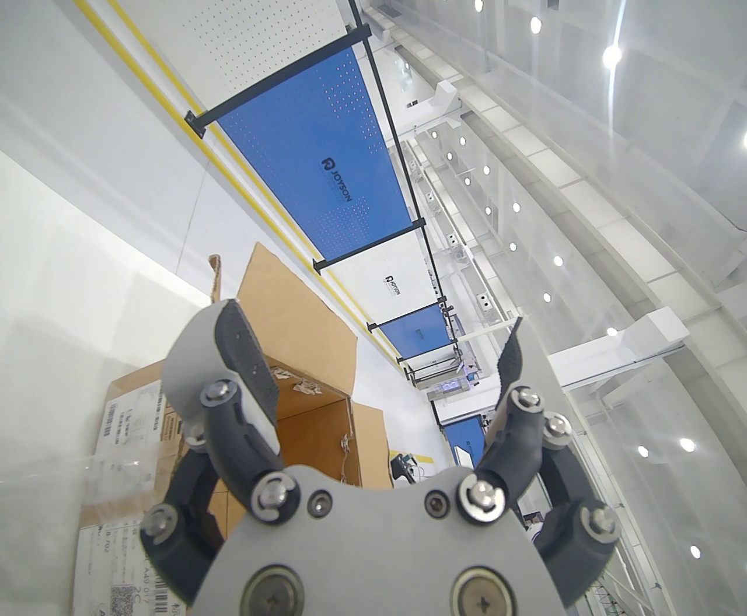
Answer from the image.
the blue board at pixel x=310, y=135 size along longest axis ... 1357 mm
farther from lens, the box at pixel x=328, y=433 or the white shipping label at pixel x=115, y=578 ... The box
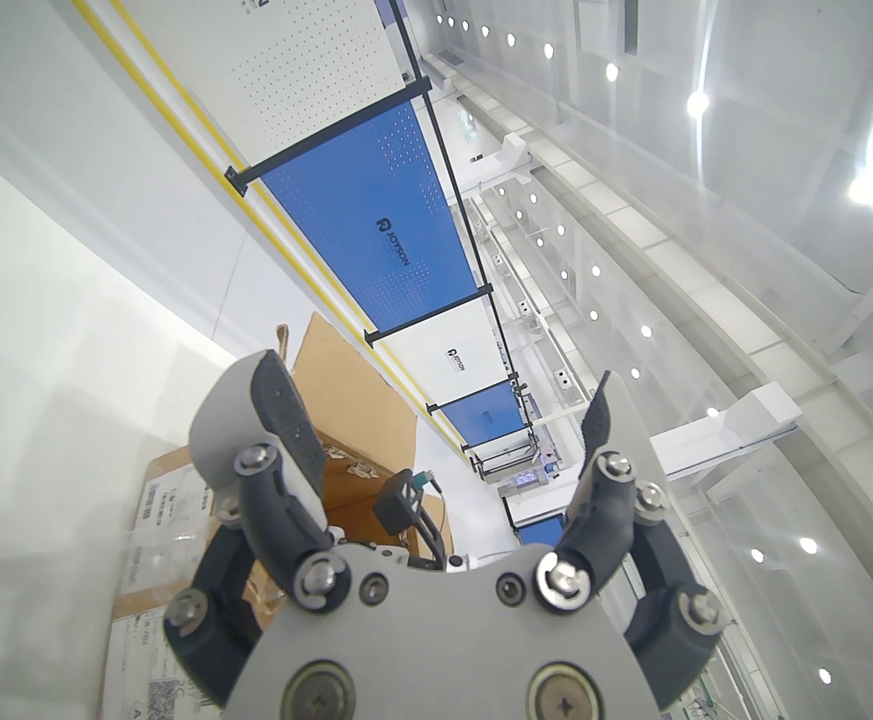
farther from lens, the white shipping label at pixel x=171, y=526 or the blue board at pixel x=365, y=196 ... The blue board
